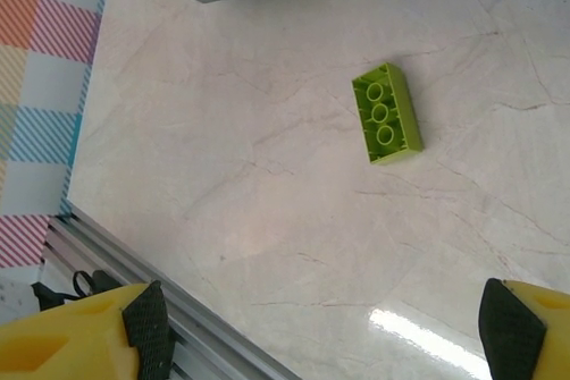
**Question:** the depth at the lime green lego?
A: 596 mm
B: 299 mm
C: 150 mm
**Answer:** B: 299 mm

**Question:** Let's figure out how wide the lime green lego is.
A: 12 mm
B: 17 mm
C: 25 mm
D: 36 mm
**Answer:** D: 36 mm

